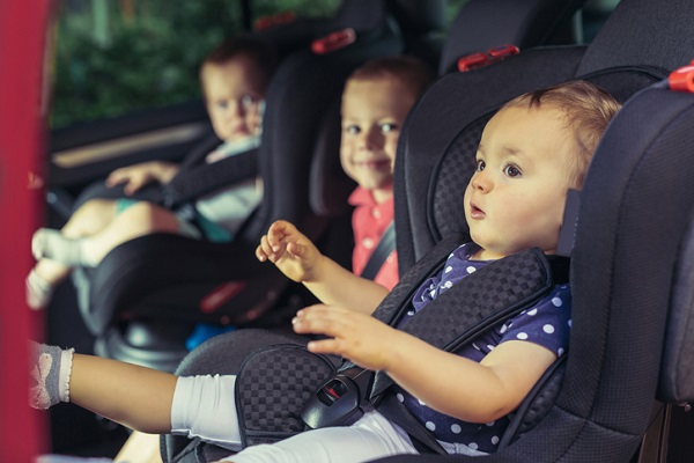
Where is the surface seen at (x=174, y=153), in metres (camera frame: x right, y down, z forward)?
(-0.55, -0.25, 3.75)

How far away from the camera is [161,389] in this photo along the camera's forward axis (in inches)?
68.5

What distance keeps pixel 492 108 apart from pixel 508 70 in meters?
0.11

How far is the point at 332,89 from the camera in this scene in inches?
114

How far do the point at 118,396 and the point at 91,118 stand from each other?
7.26 feet

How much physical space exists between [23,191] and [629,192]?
0.73 metres

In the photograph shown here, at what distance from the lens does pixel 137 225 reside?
299cm

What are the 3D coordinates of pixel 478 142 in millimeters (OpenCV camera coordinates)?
(221, -149, 1987)

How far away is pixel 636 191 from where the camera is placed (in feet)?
4.66

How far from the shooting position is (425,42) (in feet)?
9.93

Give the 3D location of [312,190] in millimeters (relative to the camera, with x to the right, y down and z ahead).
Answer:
(-83, -100, 2867)

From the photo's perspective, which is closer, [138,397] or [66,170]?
[138,397]

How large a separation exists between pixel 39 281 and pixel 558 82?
65.2 inches

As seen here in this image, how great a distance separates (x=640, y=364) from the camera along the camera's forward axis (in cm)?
147

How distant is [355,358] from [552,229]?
0.43m

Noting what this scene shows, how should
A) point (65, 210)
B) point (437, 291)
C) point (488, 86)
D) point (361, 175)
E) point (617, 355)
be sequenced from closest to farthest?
point (617, 355)
point (437, 291)
point (488, 86)
point (361, 175)
point (65, 210)

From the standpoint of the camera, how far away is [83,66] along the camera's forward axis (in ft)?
16.6

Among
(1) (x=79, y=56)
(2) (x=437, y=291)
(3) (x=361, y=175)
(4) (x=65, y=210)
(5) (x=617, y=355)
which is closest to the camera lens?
(5) (x=617, y=355)

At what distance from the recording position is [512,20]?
235 centimetres

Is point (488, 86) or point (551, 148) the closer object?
point (551, 148)

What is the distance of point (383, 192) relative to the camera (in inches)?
104

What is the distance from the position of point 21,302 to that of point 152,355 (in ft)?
5.82
